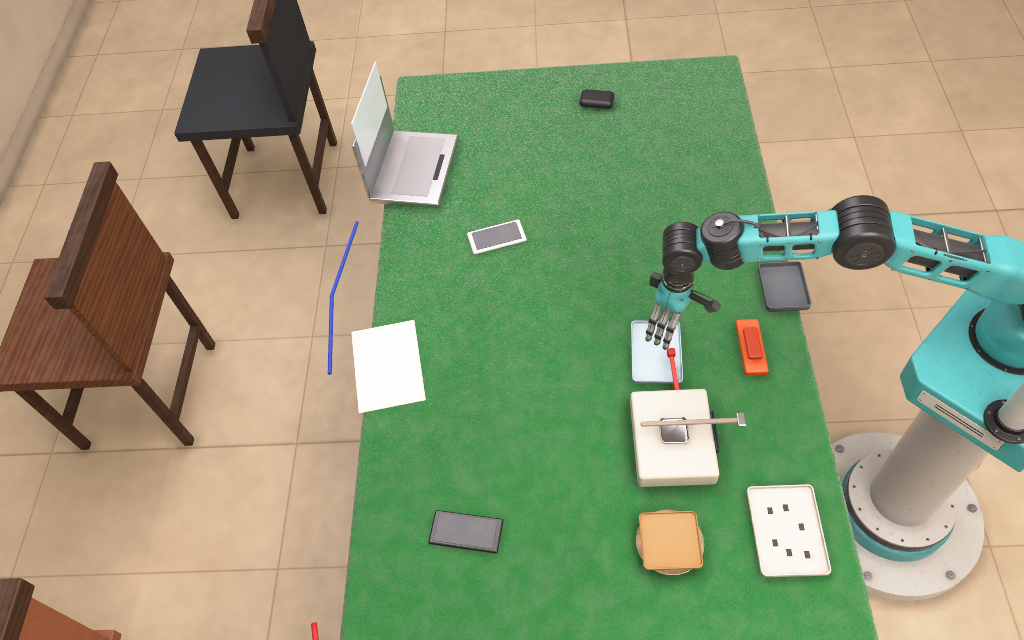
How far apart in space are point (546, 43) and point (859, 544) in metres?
2.403

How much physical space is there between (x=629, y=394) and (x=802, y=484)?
396 mm

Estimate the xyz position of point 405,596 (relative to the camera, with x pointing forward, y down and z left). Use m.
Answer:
(1.637, 0.535, 0.206)

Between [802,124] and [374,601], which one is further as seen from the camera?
[802,124]

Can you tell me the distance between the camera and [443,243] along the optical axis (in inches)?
83.71

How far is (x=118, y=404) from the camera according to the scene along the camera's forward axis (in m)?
2.803

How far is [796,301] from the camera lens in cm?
194.7

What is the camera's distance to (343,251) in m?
3.101

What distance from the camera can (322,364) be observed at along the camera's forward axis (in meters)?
2.832

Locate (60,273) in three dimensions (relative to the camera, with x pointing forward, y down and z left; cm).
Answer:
(201.8, -11.1, 107.6)

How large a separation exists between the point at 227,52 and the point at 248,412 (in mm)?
1311

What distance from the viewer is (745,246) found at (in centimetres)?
147.2

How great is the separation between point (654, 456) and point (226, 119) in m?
1.940

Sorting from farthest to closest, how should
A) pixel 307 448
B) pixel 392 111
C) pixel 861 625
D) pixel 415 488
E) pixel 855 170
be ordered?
pixel 392 111
pixel 855 170
pixel 307 448
pixel 415 488
pixel 861 625

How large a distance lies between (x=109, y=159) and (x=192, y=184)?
419mm

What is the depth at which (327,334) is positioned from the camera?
9.513ft

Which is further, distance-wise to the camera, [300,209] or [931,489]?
[300,209]

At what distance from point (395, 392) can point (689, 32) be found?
246.8 cm

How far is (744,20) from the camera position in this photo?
12.022ft

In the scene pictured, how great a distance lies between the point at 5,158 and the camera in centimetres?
340.5

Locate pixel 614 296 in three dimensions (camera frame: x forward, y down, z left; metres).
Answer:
(1.997, -0.055, -0.242)

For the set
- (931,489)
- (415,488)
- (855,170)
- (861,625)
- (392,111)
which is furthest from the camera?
(392,111)

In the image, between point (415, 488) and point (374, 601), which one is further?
point (415, 488)
